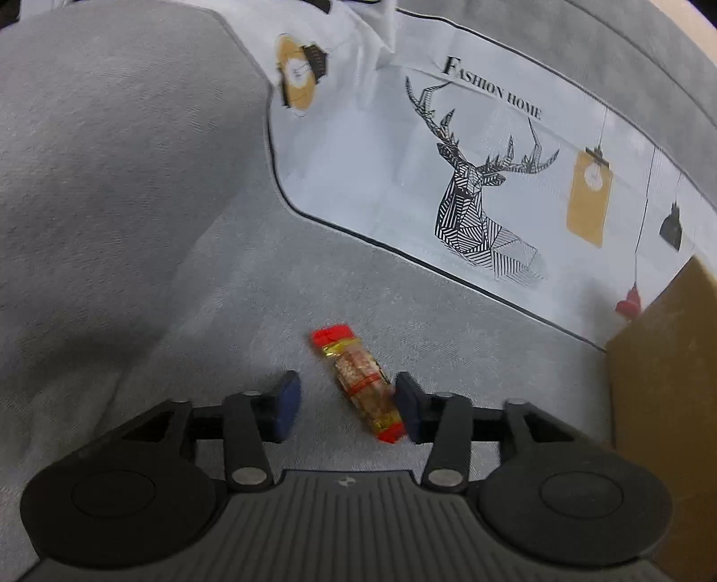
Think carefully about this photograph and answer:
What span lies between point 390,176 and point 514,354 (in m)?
0.195

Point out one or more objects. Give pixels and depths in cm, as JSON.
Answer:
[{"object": "white printed cloth", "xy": [448, 188], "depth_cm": 30.1}, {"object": "grey sofa seat", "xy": [224, 314], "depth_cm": 19.0}]

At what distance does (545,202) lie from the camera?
1.020 ft

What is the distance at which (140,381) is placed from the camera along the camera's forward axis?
0.149m

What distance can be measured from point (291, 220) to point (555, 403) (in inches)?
9.63

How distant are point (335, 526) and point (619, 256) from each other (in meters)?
0.434

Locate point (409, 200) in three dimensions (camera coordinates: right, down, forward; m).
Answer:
(0.055, -0.091, 0.296)

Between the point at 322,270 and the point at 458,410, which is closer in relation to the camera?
the point at 458,410

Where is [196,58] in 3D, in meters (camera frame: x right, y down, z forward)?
(-0.074, -0.116, 0.117)

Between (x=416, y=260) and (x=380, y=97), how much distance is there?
19.8cm

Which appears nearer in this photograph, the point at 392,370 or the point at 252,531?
the point at 252,531

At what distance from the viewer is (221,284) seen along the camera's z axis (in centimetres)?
19.7

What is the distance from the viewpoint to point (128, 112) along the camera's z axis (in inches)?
3.62

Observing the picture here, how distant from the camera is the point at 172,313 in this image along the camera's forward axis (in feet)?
0.547

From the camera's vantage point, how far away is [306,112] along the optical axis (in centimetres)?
22.4

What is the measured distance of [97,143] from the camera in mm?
83

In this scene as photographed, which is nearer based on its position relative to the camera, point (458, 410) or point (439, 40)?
point (458, 410)

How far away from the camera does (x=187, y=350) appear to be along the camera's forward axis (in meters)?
0.169
